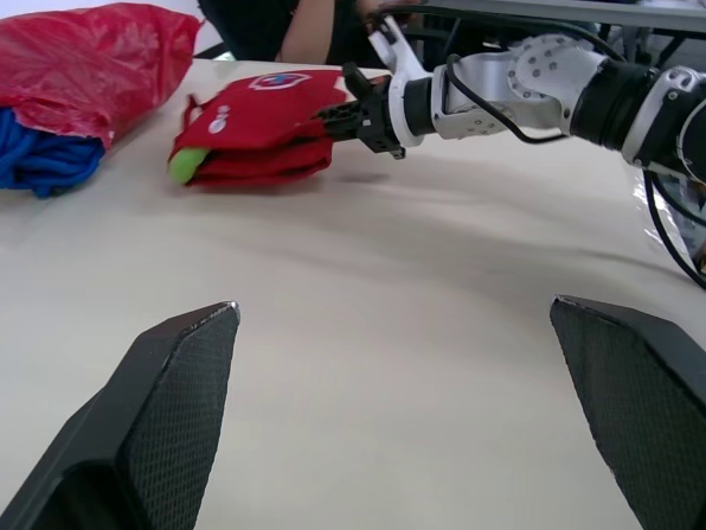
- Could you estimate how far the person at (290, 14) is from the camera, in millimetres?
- 910 mm from the camera.
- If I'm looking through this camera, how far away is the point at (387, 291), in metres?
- 0.337 m or so.
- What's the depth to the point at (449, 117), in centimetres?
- About 35.9 cm from the camera.
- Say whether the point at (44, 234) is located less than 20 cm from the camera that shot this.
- no
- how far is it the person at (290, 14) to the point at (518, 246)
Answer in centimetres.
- Around 75.9 cm, point to point.
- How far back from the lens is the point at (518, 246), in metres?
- 0.378 m from the camera.
